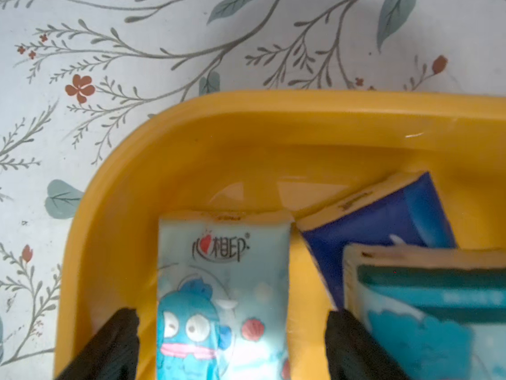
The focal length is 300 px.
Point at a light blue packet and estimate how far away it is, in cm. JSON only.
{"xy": [219, 270], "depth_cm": 10.5}
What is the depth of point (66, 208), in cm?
15.4
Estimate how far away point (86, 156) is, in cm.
15.5
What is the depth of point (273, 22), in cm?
15.0
